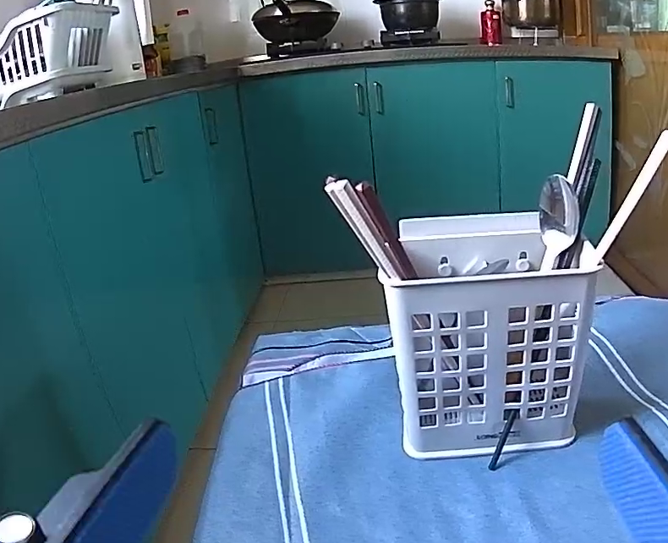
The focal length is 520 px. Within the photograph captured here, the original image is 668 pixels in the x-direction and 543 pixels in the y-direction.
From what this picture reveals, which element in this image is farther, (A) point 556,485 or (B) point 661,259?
(B) point 661,259

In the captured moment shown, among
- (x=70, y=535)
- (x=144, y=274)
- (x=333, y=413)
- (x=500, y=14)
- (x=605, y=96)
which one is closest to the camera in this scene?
(x=70, y=535)

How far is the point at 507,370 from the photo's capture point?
350mm

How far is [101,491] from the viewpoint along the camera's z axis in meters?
0.085

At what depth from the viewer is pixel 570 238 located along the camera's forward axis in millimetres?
344

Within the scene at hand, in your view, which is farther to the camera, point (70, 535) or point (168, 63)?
point (168, 63)

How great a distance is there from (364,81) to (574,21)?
976mm

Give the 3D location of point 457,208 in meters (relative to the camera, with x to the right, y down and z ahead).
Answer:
(0.431, -0.223, 1.787)

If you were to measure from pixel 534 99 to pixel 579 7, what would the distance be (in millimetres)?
607

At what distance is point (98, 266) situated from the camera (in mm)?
809

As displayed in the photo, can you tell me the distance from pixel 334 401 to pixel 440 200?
1416 millimetres

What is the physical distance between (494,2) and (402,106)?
77.5 cm

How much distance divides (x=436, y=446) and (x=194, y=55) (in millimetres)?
1787

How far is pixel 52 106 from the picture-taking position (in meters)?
0.666

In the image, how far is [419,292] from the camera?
328mm

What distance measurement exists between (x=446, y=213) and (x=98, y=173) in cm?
126.4

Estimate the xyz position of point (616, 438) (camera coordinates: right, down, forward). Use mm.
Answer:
(63, 38, 100)

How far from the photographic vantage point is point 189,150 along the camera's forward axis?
1253mm

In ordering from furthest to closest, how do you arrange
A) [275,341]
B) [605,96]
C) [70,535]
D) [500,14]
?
[500,14]
[605,96]
[275,341]
[70,535]

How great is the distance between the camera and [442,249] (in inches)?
15.35

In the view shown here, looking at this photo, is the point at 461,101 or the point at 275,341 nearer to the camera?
the point at 275,341

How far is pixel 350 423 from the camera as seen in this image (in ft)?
1.441

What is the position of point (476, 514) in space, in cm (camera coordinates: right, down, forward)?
(9.8, 17.3, 33.0)
